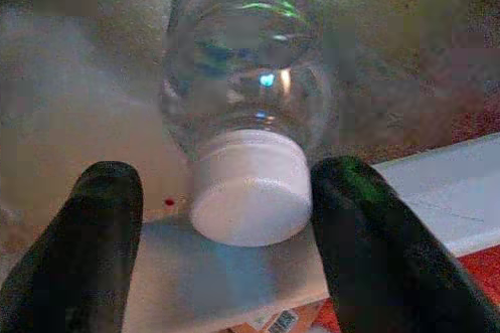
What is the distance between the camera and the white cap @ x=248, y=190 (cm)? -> 8.7 centimetres.
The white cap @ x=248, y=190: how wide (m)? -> 0.026 metres.
